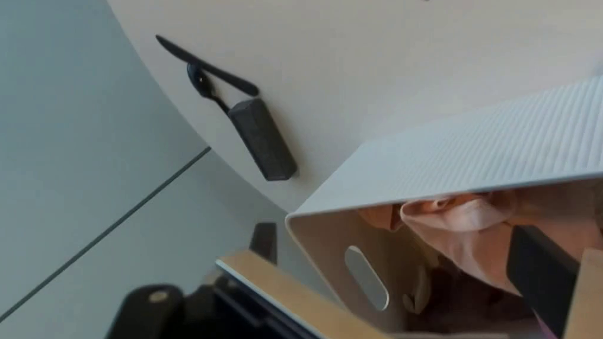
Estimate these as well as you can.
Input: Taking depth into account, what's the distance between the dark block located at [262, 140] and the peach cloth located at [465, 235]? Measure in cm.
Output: Approximately 33.1 centimeters
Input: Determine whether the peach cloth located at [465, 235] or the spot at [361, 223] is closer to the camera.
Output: The peach cloth located at [465, 235]
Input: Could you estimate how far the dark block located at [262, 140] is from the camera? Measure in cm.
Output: Approximately 60.0 centimeters
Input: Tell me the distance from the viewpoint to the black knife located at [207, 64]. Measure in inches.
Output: Approximately 24.8 inches
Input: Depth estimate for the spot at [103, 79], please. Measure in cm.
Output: Approximately 117.5 centimeters
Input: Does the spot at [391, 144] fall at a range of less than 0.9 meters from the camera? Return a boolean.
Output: True
